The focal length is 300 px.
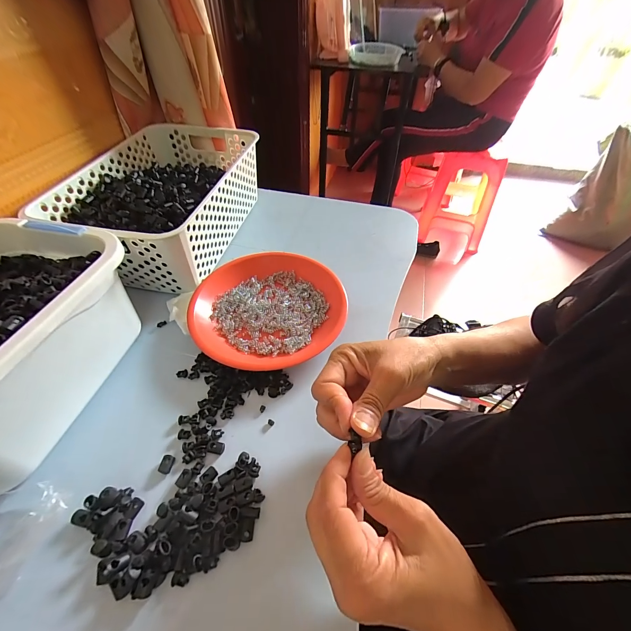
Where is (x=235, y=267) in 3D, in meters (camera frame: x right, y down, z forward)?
(-0.115, -0.069, 0.435)

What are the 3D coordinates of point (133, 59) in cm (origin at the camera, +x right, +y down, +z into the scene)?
(-26.4, -37.1, 43.9)

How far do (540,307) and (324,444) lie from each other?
0.259 meters

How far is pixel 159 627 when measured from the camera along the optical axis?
0.209 meters

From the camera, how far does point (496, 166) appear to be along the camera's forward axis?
4.095ft

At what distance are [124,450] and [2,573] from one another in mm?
100

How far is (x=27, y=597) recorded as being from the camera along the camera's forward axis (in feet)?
0.710

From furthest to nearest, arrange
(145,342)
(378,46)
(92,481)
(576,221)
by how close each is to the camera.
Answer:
(576,221)
(378,46)
(145,342)
(92,481)

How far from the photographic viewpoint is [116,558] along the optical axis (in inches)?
9.00

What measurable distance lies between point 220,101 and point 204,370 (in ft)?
1.483

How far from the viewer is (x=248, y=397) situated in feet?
1.074

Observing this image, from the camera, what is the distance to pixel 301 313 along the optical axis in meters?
0.399

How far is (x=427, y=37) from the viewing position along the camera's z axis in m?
1.155

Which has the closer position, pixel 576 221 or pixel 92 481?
pixel 92 481

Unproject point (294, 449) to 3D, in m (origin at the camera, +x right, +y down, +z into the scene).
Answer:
(-0.021, 0.129, 0.290)

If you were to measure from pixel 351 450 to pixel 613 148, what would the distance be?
1852mm

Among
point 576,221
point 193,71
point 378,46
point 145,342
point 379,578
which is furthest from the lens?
point 576,221

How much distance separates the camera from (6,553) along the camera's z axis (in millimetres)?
224

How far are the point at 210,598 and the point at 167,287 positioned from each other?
334 millimetres

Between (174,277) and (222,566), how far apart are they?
0.310 meters

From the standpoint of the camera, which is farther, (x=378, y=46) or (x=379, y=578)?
(x=378, y=46)

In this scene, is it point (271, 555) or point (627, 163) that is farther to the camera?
point (627, 163)

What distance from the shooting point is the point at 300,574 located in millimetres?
230
